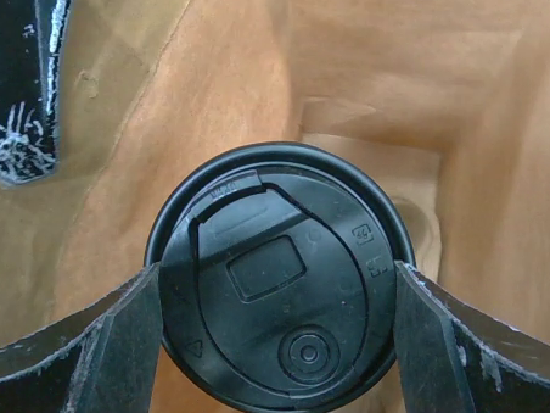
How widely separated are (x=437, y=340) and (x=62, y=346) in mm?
73

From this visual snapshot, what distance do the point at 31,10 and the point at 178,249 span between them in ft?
0.242

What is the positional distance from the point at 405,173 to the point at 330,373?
205 millimetres

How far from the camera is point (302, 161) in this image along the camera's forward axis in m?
0.144

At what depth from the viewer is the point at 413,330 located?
4.64 inches

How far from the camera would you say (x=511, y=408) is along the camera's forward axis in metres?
0.066

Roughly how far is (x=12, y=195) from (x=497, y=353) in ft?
0.395

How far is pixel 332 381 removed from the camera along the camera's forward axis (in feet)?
0.459

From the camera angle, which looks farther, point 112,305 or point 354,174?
point 354,174

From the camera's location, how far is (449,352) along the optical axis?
91 mm

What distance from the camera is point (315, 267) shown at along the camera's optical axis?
0.457 feet

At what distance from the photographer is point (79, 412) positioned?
0.266 ft

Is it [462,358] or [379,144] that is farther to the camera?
[379,144]

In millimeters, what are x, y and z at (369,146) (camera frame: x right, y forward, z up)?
(65, 326, 41)

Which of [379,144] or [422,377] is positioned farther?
[379,144]

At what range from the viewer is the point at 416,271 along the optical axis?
0.133 metres

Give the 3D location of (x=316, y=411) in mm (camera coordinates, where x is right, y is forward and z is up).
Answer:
(13, 143, -62)

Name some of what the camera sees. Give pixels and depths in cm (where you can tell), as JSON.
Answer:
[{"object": "brown paper bag", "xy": [376, 43]}, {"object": "lidded takeout coffee", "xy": [279, 286], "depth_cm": 14.1}]
